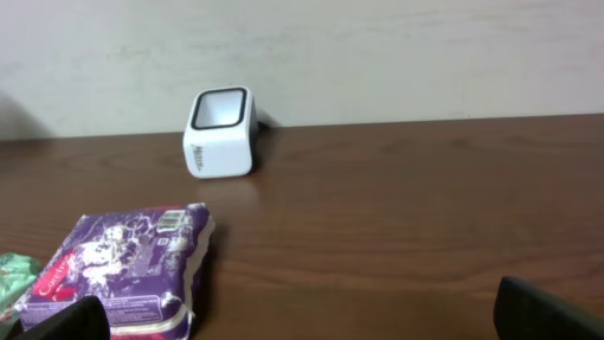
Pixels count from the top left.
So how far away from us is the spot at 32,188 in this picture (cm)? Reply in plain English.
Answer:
It's roughly 55.3 cm from the lens.
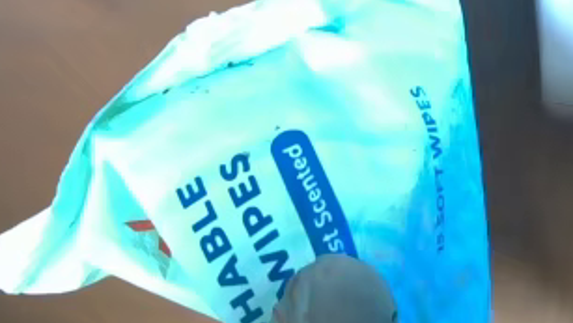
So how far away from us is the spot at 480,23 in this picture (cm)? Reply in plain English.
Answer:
It's roughly 19.4 cm from the lens.
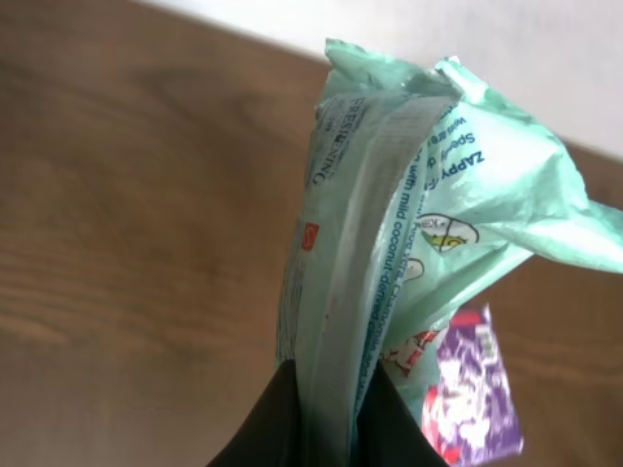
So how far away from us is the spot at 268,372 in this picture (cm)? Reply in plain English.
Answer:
It's roughly 36.1 cm from the lens.
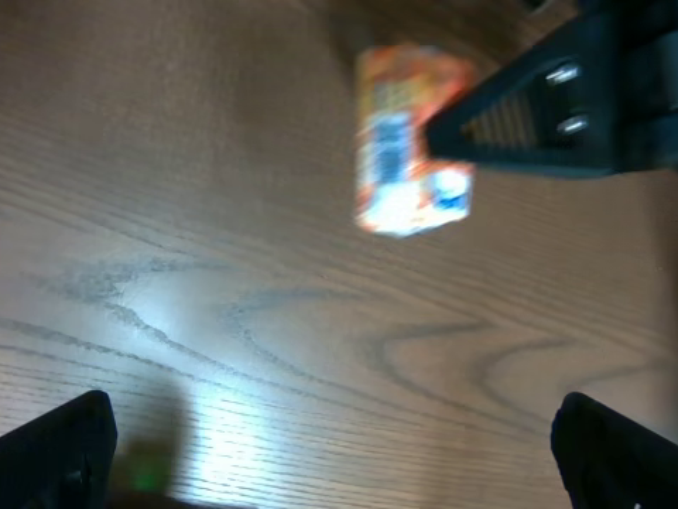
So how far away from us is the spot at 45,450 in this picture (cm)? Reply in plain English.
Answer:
It's roughly 7.3 cm from the lens.
